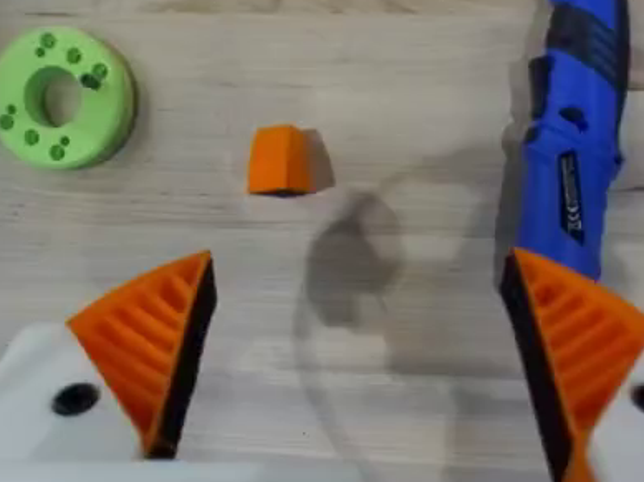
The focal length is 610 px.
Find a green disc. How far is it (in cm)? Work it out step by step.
Location: (57, 50)
Opposite edges: (62, 27), (62, 168)
Apparent size = 168 − 27 = 141 px
Actual size ≈ 8.6 cm
Depth = focal length × actual size ÷ apparent size = 610 × 8.6 ÷ 141 = 37.2 cm
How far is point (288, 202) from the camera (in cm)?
38.4
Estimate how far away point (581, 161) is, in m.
0.327
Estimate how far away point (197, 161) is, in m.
0.387
